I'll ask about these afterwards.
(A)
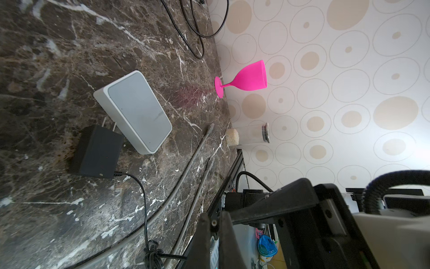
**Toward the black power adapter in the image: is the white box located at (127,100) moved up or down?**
down

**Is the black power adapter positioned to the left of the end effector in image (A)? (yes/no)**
yes

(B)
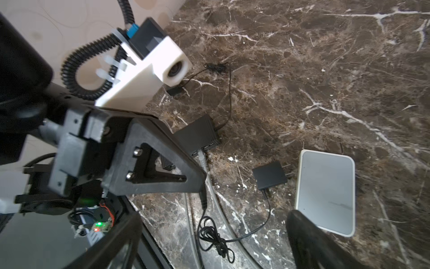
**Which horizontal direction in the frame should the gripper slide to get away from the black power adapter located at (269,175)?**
left

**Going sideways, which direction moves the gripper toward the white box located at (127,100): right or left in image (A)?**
left

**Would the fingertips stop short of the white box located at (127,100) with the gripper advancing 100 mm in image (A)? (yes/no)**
yes

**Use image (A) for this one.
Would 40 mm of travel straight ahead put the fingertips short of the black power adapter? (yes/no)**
yes

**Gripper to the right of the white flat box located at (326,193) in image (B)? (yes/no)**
no

